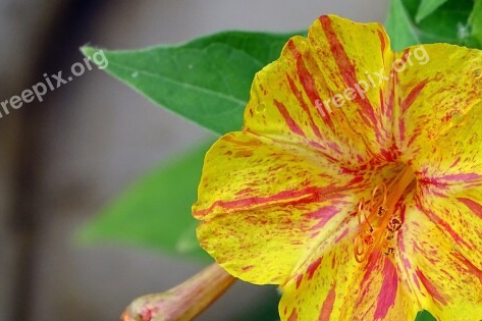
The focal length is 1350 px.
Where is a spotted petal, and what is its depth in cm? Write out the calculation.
Location: (270, 205)
Edges: (197, 217), (364, 186)
Size in pixels = √((364 - 197)² + (217 - 186)²) = 170 px
Actual size ≈ 1.5 cm
Depth = focal length × actual size / size in pixels = 1350 × 1.5 / 170 = 11.9 cm
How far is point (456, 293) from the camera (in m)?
0.117
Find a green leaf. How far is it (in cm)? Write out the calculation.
Location: (199, 74)
Edges: (83, 52), (278, 56)
Size in pixels = √((278 - 83)² + (56 - 52)²) = 195 px
Actual size ≈ 2.0 cm
Depth = focal length × actual size / size in pixels = 1350 × 2.0 / 195 = 13.8 cm
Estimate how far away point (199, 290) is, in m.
0.128
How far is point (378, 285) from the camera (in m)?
0.119
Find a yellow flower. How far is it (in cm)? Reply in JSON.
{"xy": [370, 188], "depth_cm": 12.6}
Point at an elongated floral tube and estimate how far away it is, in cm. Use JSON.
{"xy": [171, 310], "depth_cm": 12.7}
